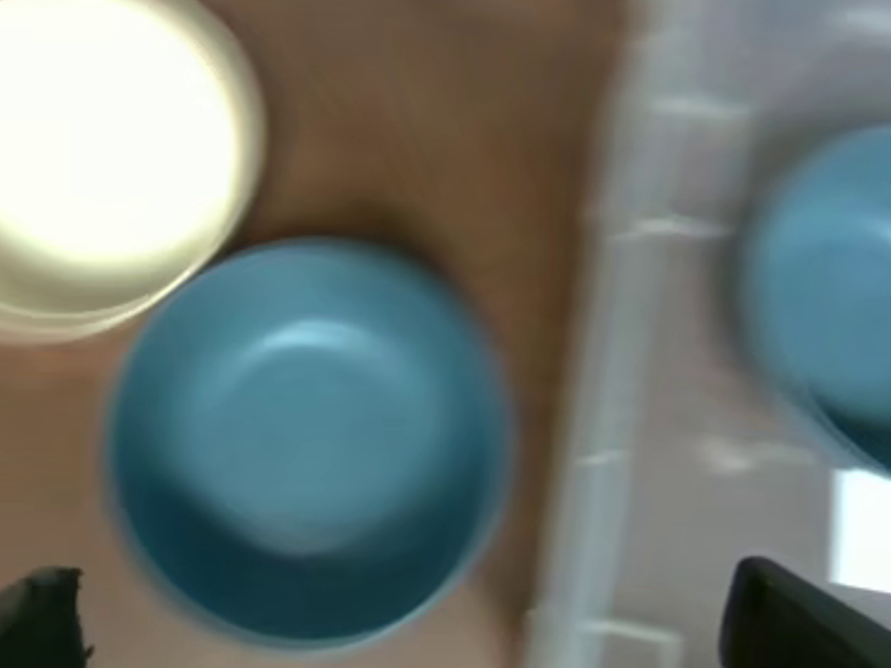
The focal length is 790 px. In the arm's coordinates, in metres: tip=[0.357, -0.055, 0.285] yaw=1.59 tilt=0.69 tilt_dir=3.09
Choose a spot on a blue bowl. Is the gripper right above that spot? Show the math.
Blue bowl: pixel (309, 455)
Going straight down, the gripper lands at: (346, 537)
Offset right in the picture: about -0.018 m
Offset up in the picture: about 0.038 m
Picture right, in the arm's axes = (cos(yaw), sin(yaw)) = (cos(1.59), sin(1.59)) = (-0.019, 1.000)
Picture up, in the arm's axes = (-sin(yaw), cos(yaw)) = (-1.000, -0.019)
Move = offset right * picture right + offset up * picture up = -0.018 * (-0.019, 1.000) + 0.038 * (-1.000, -0.019) = (-0.038, -0.019) m
Goal = tip + move = (0.357, -0.055) + (-0.038, -0.019) = (0.319, -0.074) m
Length of the move = sqrt((-0.038)^2 + (-0.019)^2) = 0.042 m
Lined up (within 0.02 m)? 0.042 >= 0.02, so no
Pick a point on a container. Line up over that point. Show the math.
Container: pixel (848, 18)
Going straight down, the gripper lands at: (346, 537)
Offset right in the picture: about 0.208 m
Offset up in the picture: about 0.216 m
Picture right, in the arm's axes = (cos(yaw), sin(yaw)) = (cos(1.59), sin(1.59)) = (-0.019, 1.000)
Picture up, in the arm's axes = (-sin(yaw), cos(yaw)) = (-1.000, -0.019)
Move = offset right * picture right + offset up * picture up = 0.208 * (-0.019, 1.000) + 0.216 * (-1.000, -0.019) = (-0.220, 0.204) m
Goal = tip + move = (0.357, -0.055) + (-0.220, 0.204) = (0.137, 0.149) m
Length of the move = sqrt((-0.220)^2 + 0.204^2) = 0.300 m
Lined up to begin with (within 0.02 m)? 0.300 >= 0.02, so no
